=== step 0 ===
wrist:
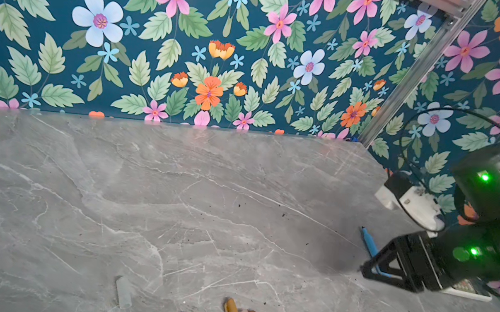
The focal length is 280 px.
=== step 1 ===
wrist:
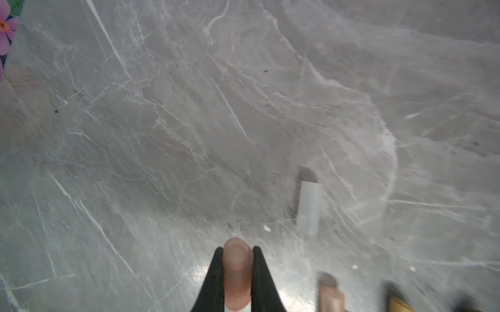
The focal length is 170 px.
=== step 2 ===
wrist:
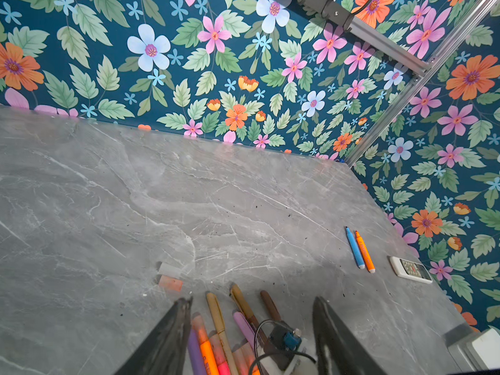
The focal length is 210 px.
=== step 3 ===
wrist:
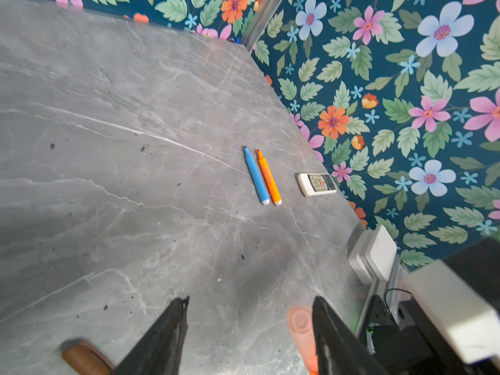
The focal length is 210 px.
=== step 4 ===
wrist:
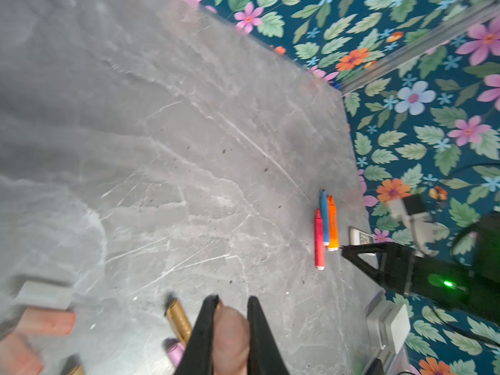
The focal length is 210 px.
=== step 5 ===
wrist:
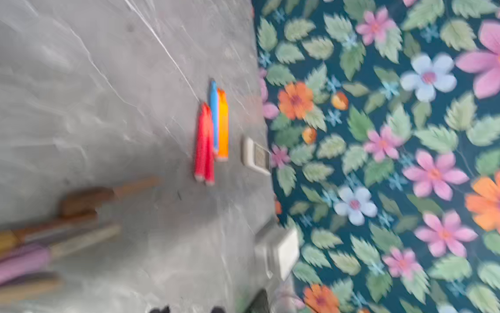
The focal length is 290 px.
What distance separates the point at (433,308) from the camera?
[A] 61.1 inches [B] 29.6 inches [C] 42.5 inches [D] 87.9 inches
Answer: B
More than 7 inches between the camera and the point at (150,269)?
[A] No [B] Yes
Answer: B
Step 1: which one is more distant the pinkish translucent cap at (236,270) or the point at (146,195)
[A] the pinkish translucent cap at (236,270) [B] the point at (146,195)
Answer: B
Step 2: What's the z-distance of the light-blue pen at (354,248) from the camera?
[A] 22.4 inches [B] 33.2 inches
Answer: A
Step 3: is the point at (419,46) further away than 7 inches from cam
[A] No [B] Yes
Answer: B
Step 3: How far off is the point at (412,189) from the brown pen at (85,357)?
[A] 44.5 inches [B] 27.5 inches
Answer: B
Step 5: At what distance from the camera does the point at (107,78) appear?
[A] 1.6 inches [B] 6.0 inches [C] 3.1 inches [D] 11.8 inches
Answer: D
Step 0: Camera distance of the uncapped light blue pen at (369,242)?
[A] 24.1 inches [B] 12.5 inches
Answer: A
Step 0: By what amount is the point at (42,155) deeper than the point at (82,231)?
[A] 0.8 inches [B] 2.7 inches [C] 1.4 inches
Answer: B
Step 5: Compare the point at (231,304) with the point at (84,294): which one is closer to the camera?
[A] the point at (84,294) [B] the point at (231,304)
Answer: A
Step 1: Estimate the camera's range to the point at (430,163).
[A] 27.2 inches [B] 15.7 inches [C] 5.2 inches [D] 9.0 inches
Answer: C
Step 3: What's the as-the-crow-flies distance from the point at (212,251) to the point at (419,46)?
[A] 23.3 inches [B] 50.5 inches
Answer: A
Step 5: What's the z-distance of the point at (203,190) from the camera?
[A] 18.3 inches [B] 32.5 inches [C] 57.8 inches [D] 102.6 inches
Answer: A
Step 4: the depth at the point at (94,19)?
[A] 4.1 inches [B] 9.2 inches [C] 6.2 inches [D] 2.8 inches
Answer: B
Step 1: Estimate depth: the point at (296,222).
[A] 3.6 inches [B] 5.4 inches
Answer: B
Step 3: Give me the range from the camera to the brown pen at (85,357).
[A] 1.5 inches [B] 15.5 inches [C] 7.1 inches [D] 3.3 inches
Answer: C
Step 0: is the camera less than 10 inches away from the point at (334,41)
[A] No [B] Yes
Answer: A
